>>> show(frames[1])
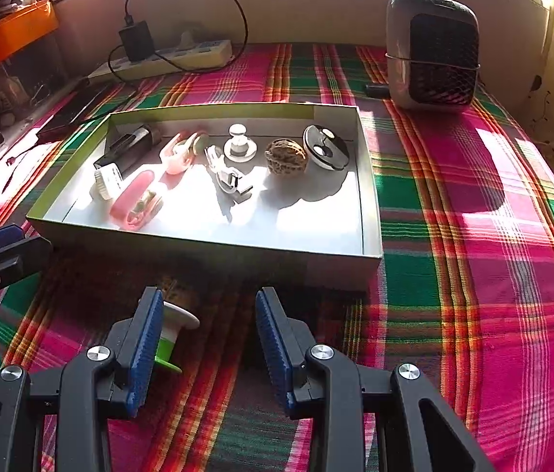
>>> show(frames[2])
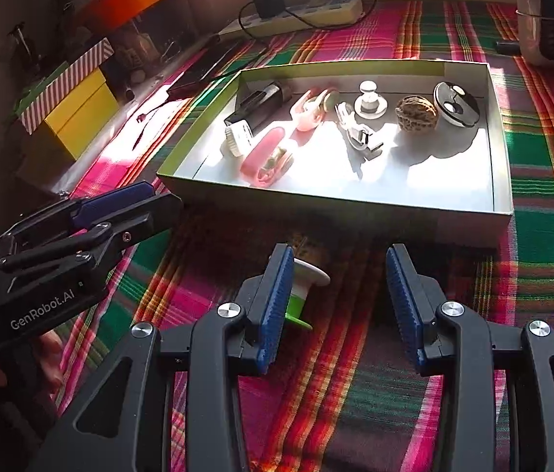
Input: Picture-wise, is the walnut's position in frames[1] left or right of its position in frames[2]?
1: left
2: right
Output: 1
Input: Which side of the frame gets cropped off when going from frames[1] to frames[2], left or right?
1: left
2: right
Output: 2
